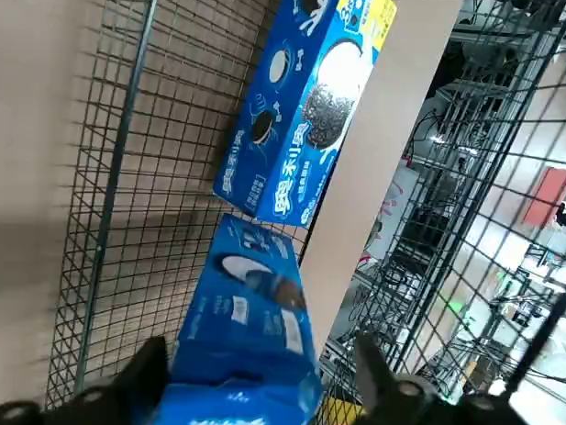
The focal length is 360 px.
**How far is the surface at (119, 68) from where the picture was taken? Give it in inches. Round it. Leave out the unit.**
8

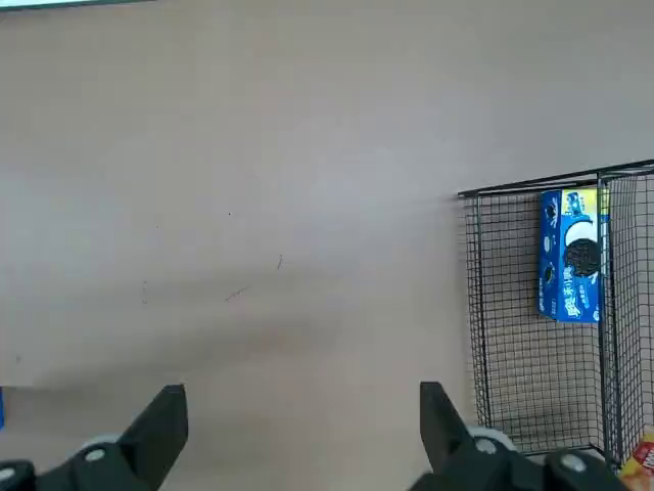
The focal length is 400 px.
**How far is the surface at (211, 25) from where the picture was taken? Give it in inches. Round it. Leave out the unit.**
21

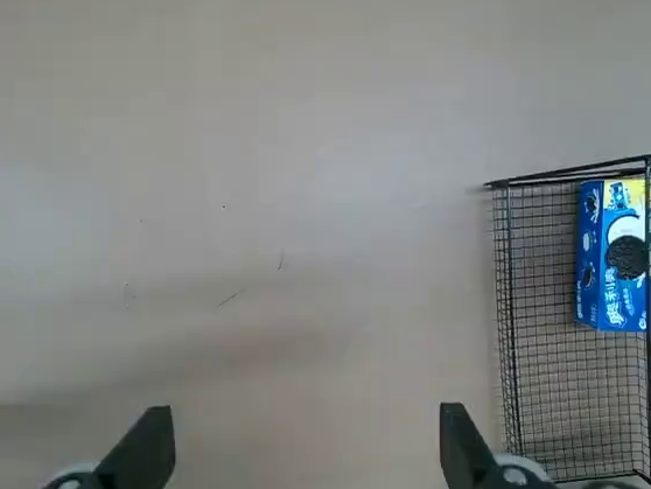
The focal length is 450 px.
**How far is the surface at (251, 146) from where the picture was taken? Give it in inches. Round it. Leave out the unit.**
22

